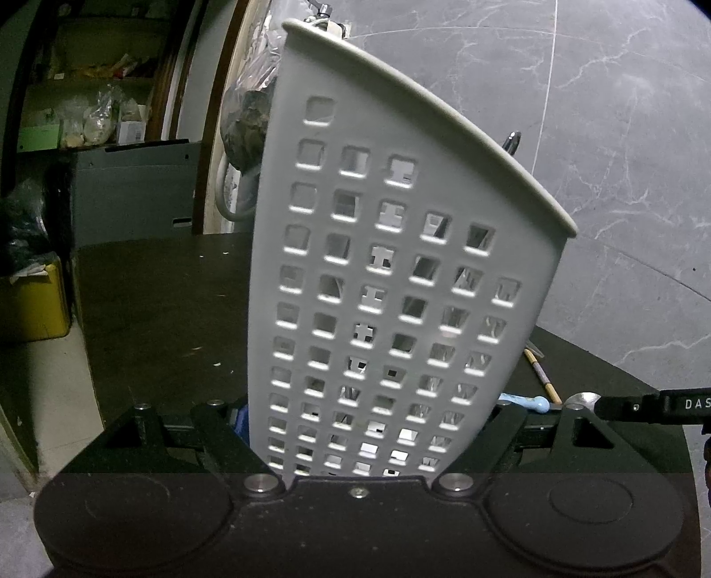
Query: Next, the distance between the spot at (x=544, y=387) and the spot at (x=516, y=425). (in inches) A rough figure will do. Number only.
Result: 10
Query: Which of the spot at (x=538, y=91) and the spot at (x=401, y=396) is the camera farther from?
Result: spot at (x=538, y=91)
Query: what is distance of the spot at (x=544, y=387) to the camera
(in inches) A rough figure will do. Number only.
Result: 11
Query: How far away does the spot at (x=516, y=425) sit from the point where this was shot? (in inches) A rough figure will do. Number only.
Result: 3
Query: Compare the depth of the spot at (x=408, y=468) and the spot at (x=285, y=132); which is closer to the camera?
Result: spot at (x=285, y=132)
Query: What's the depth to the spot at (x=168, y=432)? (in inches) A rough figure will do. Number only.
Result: 3
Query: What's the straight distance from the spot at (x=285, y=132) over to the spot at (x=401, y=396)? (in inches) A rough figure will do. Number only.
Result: 3
